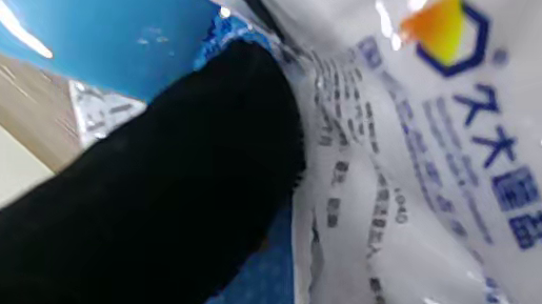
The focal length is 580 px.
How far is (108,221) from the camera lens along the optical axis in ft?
0.23

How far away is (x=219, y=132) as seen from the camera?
8.2cm

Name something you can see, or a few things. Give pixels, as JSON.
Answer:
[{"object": "salt bag", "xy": [502, 90]}]

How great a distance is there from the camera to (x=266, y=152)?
0.09 m

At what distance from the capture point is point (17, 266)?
65 mm

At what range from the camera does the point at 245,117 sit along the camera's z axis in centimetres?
8.5

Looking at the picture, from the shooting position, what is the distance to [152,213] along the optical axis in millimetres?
72

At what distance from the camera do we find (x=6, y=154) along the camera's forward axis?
0.53 metres

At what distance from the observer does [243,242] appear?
82mm
